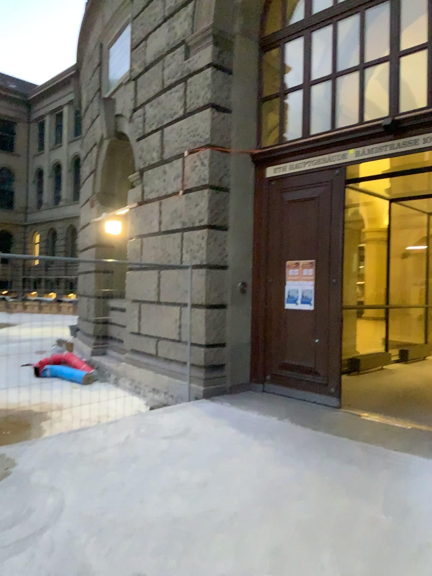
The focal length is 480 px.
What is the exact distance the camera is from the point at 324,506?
316 cm

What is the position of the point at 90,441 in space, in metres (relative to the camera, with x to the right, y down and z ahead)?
(-1.10, 1.41, 4.22)

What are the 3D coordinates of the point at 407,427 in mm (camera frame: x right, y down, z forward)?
(1916, 1454, 4770)

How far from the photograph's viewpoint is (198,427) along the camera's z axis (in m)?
4.55

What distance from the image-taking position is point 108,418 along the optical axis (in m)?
4.88

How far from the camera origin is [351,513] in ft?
10.1

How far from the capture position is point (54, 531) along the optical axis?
111 inches

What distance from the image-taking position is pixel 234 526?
2877 millimetres

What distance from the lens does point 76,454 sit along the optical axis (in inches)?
157

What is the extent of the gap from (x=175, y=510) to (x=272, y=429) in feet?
5.45

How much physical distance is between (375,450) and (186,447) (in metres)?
1.64

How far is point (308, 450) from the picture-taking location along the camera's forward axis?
13.5 feet

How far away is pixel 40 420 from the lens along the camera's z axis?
14.8 feet

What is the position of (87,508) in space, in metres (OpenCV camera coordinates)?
(-0.83, 1.48, 3.13)
